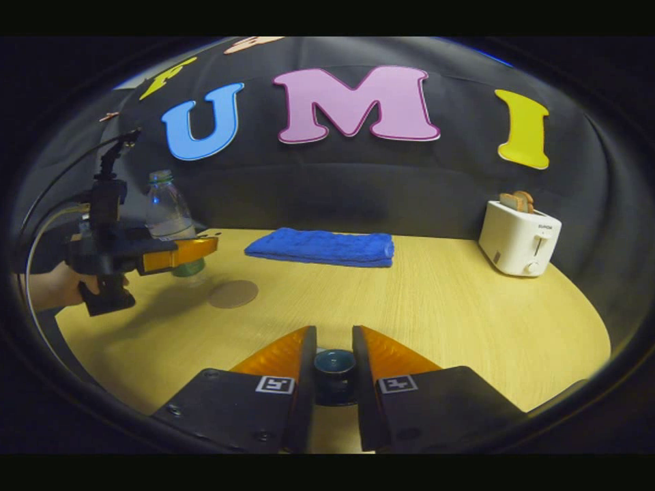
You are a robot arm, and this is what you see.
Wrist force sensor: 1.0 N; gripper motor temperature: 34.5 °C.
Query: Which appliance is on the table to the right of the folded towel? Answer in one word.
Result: Toaster
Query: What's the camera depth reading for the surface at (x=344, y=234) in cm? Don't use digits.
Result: fifty-five centimetres
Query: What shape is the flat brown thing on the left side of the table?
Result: The flat brown thing is round.
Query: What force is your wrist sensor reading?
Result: My wrist force sensor is reading 1.0 N.
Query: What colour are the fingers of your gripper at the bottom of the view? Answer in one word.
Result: Orange
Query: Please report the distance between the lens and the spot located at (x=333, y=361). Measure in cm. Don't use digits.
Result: ten centimetres
